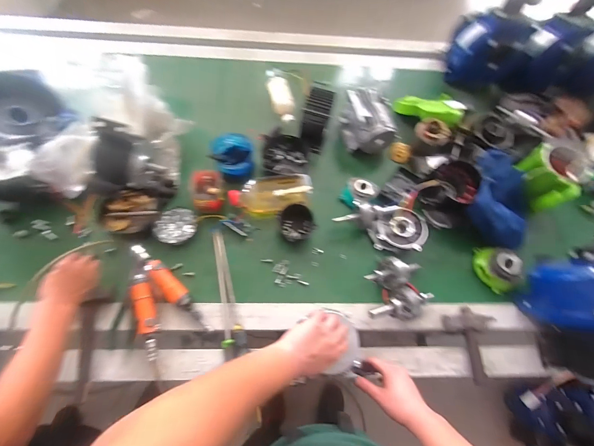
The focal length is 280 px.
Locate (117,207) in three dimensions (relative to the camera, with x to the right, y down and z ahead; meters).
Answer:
(-0.454, -0.040, 0.719)

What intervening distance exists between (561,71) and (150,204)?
4.452 feet

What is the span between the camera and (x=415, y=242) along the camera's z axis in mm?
751

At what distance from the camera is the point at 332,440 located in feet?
1.28

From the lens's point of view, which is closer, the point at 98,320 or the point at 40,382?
the point at 40,382

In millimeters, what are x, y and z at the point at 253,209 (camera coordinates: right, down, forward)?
(-120, -37, 786)

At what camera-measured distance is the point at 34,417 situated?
42.3 centimetres

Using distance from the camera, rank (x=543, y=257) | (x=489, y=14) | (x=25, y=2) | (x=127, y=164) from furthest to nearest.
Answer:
(x=25, y=2), (x=489, y=14), (x=543, y=257), (x=127, y=164)

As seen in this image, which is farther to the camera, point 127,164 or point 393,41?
point 393,41

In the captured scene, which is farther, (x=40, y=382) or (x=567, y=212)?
(x=567, y=212)

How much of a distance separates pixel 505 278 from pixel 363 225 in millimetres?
372

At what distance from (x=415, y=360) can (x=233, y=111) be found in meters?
0.94

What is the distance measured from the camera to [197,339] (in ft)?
4.32

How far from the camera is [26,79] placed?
73.8 cm

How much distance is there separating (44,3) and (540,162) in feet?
7.91

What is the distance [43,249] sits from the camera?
0.71 metres

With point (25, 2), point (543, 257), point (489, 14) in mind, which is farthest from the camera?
point (25, 2)

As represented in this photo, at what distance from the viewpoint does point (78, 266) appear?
607 mm

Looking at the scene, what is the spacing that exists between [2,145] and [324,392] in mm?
1374

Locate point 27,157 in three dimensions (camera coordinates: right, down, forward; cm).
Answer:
(-66.4, -16.1, 70.1)

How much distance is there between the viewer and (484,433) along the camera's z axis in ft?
4.72

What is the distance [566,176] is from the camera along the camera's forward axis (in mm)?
764

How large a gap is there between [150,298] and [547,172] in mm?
1031
